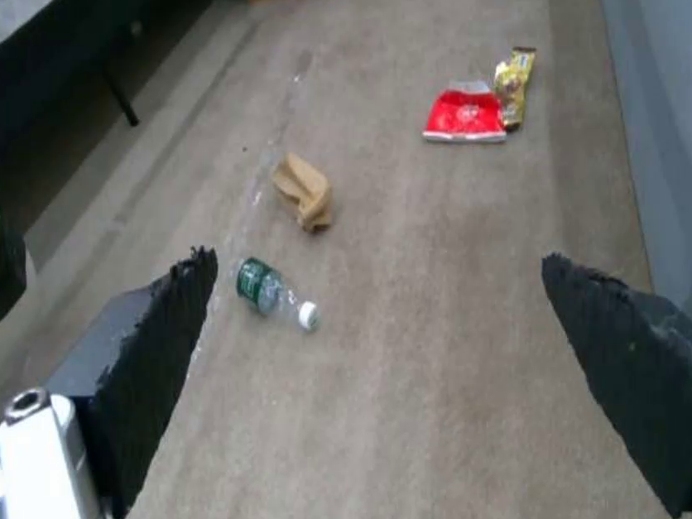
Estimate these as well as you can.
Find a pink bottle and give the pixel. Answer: pink bottle not found
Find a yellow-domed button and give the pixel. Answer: not in this picture
Is it the spot at pixel (522,159) or the spot at pixel (494,492) that's farther from the camera? Answer: the spot at pixel (522,159)
How much distance separates the camera from the bottle, in cm? Answer: 68.7 cm
